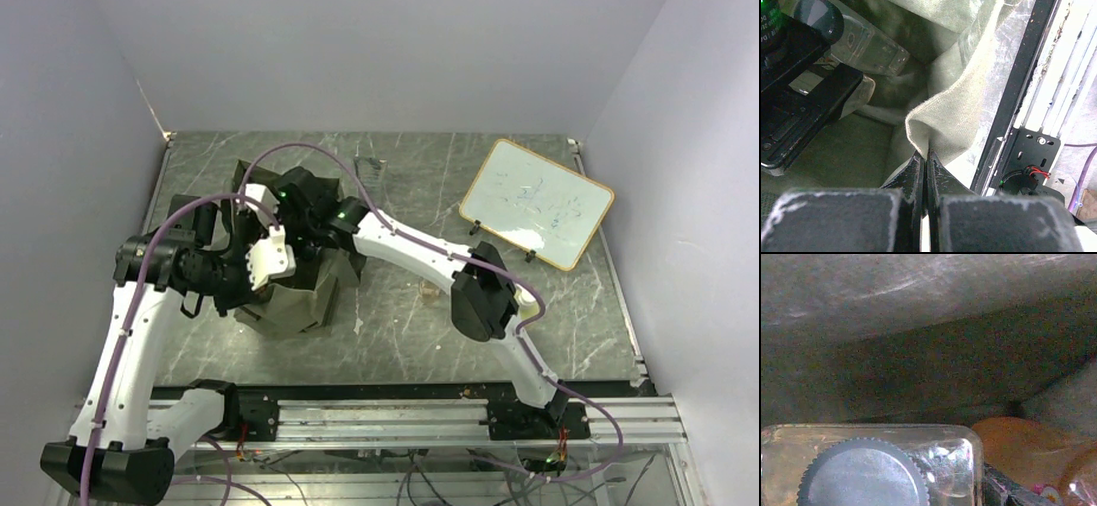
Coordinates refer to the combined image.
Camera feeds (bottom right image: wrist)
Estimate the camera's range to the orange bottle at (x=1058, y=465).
Roughly 13.6 centimeters

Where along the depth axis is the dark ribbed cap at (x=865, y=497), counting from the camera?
Roughly 9.0 centimeters

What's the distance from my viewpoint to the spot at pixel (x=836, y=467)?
Roughly 9.0 centimeters

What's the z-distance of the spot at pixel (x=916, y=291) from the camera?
Roughly 7.1 centimeters

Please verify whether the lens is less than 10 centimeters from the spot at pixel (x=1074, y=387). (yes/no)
No

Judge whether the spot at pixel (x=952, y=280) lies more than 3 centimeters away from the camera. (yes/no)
Yes

